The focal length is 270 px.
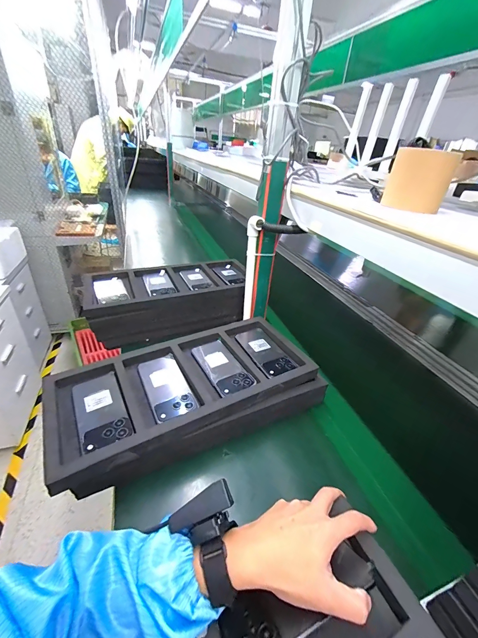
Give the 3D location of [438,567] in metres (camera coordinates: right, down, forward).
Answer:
(0.271, 0.337, 0.372)

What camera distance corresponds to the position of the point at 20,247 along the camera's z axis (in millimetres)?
1395

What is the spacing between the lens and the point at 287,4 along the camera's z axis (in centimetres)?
45.3

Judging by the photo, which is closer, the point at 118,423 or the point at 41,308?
the point at 118,423

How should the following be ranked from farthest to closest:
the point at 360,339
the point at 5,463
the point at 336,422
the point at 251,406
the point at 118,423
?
the point at 5,463
the point at 360,339
the point at 336,422
the point at 251,406
the point at 118,423

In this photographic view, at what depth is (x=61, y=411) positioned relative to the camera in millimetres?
436

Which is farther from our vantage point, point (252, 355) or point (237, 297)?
point (237, 297)

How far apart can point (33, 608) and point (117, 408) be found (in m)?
0.239

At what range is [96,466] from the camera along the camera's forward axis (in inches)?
14.65

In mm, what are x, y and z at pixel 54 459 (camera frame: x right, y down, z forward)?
(-246, 187, 366)

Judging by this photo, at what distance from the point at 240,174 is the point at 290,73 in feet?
4.630

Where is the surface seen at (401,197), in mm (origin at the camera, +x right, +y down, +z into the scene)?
(245, -183, 413)

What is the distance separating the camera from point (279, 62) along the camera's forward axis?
1.614 ft

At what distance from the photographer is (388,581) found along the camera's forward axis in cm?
29.9

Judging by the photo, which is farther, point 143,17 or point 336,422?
point 143,17

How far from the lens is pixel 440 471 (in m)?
0.542

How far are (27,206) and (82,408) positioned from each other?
1594 mm

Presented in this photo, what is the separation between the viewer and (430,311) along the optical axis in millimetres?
1470

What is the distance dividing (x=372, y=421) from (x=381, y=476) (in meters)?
0.236

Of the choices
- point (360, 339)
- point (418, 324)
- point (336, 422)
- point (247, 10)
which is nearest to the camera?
point (336, 422)

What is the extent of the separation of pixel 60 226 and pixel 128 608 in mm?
1835

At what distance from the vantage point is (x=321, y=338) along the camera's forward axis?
2.642 feet

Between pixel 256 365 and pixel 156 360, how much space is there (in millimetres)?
197
